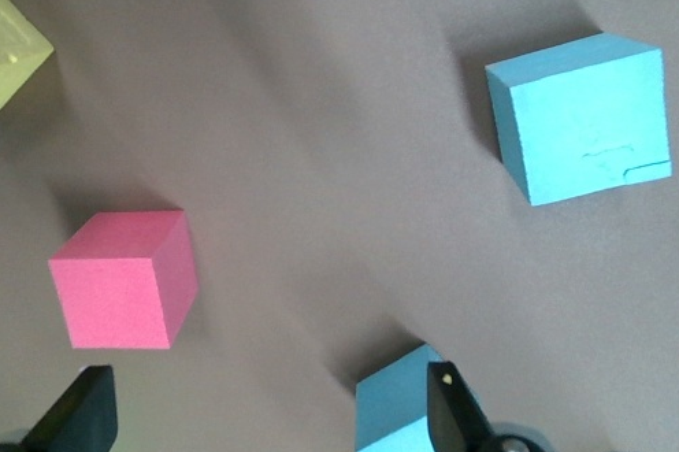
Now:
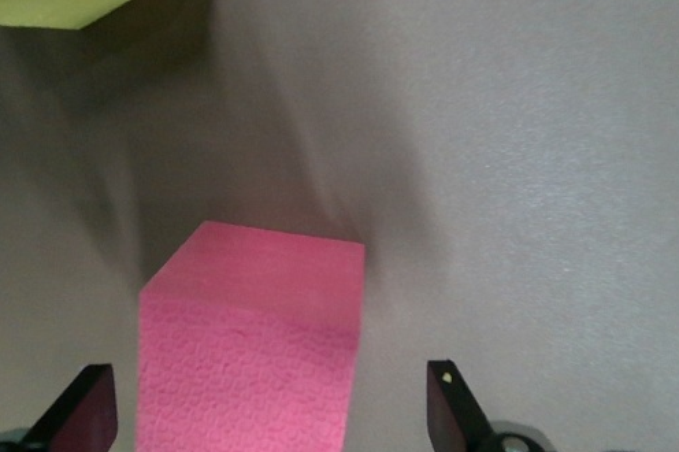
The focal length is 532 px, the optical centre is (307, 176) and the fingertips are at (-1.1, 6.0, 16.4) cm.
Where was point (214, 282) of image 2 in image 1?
[89, 247]
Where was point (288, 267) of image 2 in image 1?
[131, 232]
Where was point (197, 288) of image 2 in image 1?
[79, 252]
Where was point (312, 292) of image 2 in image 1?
[135, 243]
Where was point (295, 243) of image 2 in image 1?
[137, 217]
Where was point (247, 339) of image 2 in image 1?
[103, 273]
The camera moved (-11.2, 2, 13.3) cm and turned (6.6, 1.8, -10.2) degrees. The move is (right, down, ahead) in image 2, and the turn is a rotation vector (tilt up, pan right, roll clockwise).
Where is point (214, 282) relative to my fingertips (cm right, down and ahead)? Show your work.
Match in image 1: (89, 247)
Lens distortion: small
Corrected for the turn = (89, 247) rotated by (-6.6, -1.8, 10.2) degrees = (50, 269)
Disparity in x = 50 − 214 = -164 px
Pixels from centre = 50 − 307 = -257 px
Depth = (focal length × move right − pixels from centre × move ahead) / disparity = (532 × (-11.2) − (-257) × 13.3) / (-164) = (-5958.4 − (-3418.1)) / (-164) = -2540.3 / (-164) = 15.5 cm
Right of the camera = (x − centre x) × depth / focal length = (214 − 307) × 15.5 / 532 = -2.7 cm
Down from the camera = (y − centre y) × depth / focal length = (282 − 176) × 15.5 / 532 = 3.1 cm
From the fingertips = (right, down, depth) − fingertips = (-2.7, 3.1, 15.5) − (-1.1, 6.0, 16.4) = (-1.6, -2.9, -0.9) cm
Would the fingertips close on that exact spot? no
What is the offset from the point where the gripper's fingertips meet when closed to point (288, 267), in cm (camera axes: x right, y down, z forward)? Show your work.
Match in image 1: (131, 232)
Lens distortion: small
Corrected for the turn = (131, 232) rotated by (-6.6, -1.8, 10.2) degrees = (97, 261)
Disparity in x = 97 − 288 = -191 px
Pixels from centre = 97 − 307 = -210 px
Depth = (focal length × move right − pixels from centre × move ahead) / disparity = (532 × (-11.2) − (-210) × 13.3) / (-191) = (-5958.4 − (-2793)) / (-191) = -3165.4 / (-191) = 16.6 cm
Right of the camera = (x − centre x) × depth / focal length = (288 − 307) × 16.6 / 532 = -0.6 cm
Down from the camera = (y − centre y) × depth / focal length = (267 − 176) × 16.6 / 532 = 2.8 cm
From the fingertips = (right, down, depth) − fingertips = (-0.6, 2.8, 16.6) − (-1.1, 6.0, 16.4) = (0.5, -3.2, 0.2) cm
Would the fingertips close on that exact spot? no
